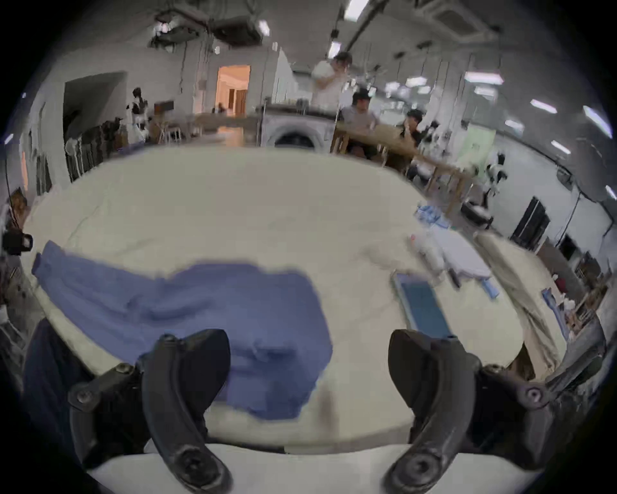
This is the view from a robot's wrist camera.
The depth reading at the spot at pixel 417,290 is 0.268 m.
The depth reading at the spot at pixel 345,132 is 1.325 m.
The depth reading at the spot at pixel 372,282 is 0.281 m.
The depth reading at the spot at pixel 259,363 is 0.161 m.
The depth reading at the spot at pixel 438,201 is 3.015 m.
